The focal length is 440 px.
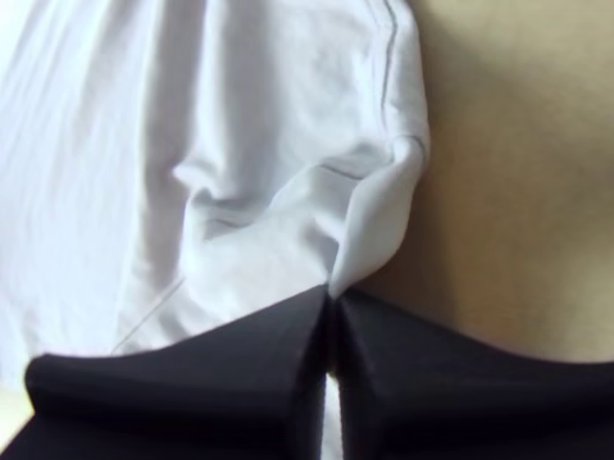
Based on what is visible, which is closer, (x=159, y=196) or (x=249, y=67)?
(x=249, y=67)

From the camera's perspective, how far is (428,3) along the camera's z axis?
0.447 ft

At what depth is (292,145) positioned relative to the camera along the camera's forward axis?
154 millimetres

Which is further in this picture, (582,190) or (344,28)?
(344,28)

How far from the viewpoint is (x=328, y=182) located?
0.139 meters

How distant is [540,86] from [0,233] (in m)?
0.381

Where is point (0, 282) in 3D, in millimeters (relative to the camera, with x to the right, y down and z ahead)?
(-260, 52, 307)

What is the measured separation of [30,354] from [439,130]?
12.76 inches

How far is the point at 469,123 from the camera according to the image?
0.133 metres

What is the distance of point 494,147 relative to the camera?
0.130 m

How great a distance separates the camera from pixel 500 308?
5.12 inches

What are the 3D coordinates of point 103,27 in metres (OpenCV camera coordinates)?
(-0.125, -0.118, 0.224)

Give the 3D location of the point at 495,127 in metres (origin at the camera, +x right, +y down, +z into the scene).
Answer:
(0.060, -0.032, 0.129)

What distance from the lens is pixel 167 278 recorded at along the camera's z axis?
18.7 cm

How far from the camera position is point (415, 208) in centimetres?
14.3

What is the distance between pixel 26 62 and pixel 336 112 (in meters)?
0.289

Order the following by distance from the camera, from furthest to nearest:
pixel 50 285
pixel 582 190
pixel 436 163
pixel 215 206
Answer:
pixel 50 285, pixel 215 206, pixel 436 163, pixel 582 190

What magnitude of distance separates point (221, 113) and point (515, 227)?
0.112 m

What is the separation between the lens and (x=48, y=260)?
0.845 ft

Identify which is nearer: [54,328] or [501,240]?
[501,240]

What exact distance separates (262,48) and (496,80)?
0.284 ft

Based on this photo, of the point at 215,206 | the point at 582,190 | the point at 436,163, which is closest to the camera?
the point at 582,190

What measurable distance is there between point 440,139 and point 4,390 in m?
0.424
